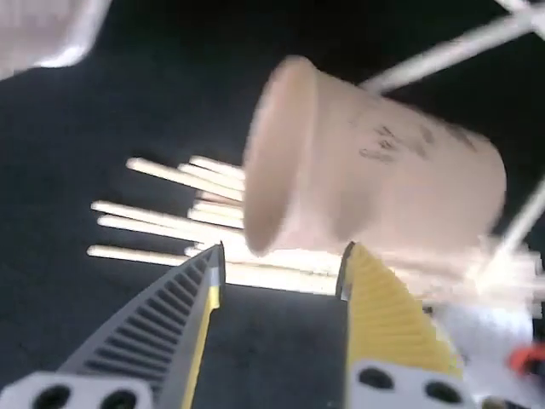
Is point [64, 106] further away from the camera than point [416, 290]?
Answer:
nope
Give me the range from the camera to point [90, 75].
Answer:
around 16.8 cm
What's the additional depth of point [484, 93] compared with point [404, 390]?
Answer:
around 10.8 cm
What is the Euclidean distance between point [404, 390] and point [476, 268]?
Answer:
around 18.0 cm
What's the distance between point [484, 93] and point [90, 75]?
Answer:
around 17.7 cm
